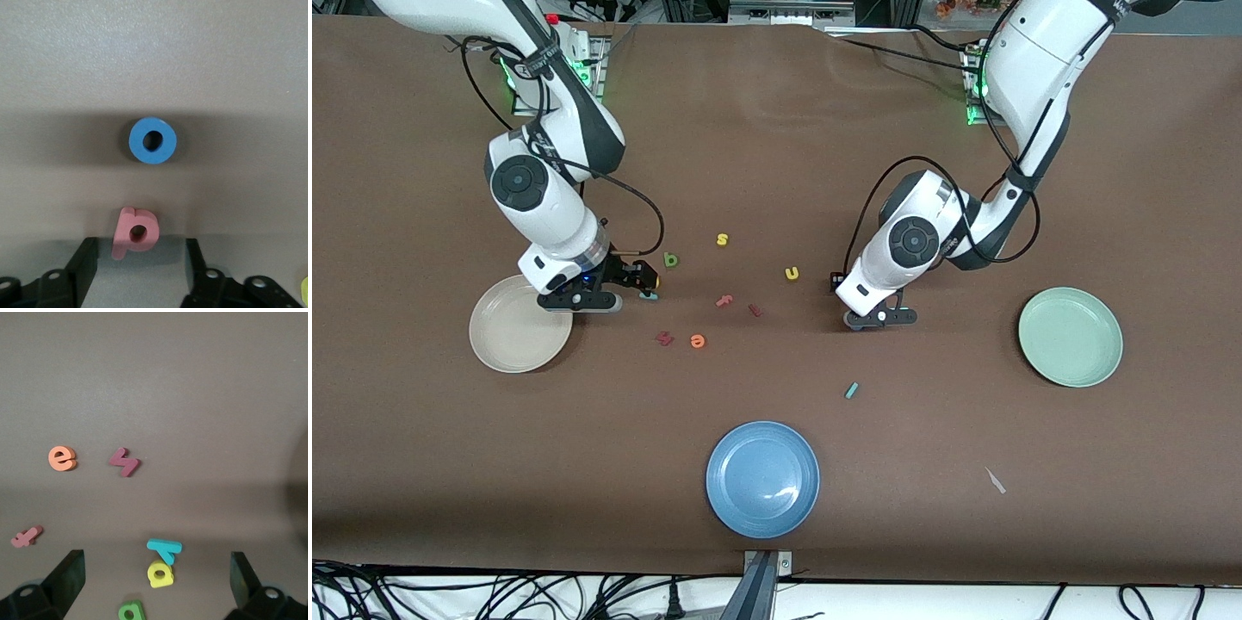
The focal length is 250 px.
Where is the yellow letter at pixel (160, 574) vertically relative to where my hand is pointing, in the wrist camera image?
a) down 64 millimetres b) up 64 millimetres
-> a
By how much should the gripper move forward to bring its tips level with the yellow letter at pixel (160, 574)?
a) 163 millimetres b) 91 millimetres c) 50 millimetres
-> b
